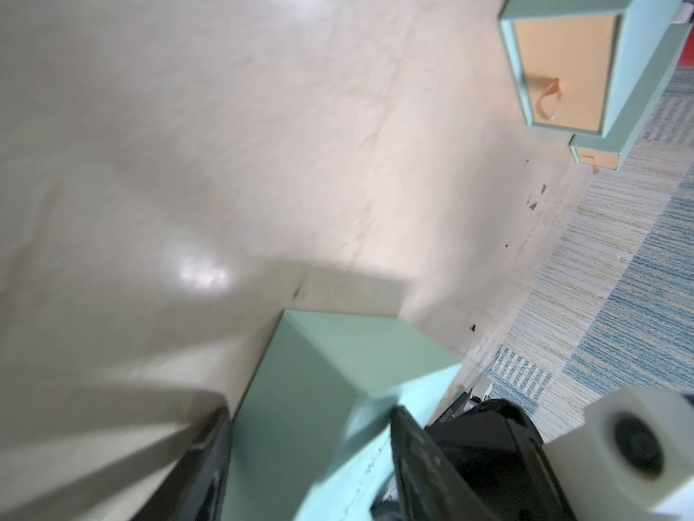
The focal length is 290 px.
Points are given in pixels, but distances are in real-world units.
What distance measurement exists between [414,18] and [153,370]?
105 millimetres

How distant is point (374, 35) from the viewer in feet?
0.228

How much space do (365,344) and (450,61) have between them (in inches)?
3.55

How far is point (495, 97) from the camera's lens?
0.420ft

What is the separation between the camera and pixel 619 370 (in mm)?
571

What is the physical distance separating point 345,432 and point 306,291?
3.8 centimetres

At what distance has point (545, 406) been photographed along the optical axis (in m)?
0.636

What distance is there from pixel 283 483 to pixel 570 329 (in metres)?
0.682

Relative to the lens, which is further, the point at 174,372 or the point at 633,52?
the point at 633,52

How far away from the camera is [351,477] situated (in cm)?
9.6

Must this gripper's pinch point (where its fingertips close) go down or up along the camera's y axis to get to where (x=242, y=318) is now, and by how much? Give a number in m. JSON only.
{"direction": "up", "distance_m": 0.033}

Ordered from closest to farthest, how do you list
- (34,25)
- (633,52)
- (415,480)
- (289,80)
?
(34,25)
(289,80)
(415,480)
(633,52)

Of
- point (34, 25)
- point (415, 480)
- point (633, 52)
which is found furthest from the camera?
point (633, 52)

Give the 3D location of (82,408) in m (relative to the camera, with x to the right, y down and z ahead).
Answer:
(-0.055, 0.029, 0.055)

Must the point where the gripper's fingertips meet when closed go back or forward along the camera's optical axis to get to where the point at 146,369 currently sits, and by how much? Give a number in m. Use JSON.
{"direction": "back", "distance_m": 0.034}

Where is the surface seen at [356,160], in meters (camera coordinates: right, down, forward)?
(0.002, -0.027, 0.083)

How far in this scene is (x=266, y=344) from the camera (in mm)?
89

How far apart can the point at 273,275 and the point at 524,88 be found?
14.0 cm

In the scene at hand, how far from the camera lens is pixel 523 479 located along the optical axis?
163 millimetres

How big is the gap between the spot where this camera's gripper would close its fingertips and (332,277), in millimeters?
43

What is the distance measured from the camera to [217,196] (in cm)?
5.7

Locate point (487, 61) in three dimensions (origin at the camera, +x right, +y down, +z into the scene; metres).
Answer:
(0.051, -0.069, 0.113)

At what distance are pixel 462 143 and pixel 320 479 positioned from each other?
122mm

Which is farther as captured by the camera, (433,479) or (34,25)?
(433,479)

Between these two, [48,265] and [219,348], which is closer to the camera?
[48,265]

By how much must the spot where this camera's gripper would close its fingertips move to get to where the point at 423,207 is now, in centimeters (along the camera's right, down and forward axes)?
(4.2, -6.9, 2.8)

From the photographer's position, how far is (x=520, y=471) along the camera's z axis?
0.165 m
